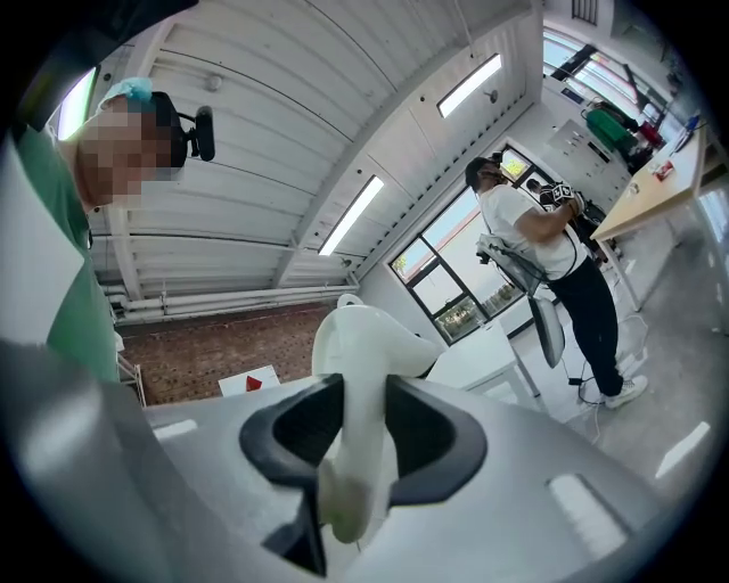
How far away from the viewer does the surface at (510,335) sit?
~238.0 centimetres
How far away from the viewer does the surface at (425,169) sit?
~231.4 centimetres
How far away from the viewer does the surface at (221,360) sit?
~157.2 centimetres
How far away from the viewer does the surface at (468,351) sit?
~104.2 centimetres
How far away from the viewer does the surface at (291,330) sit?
~249.6 centimetres
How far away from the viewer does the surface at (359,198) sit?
~174.3 centimetres
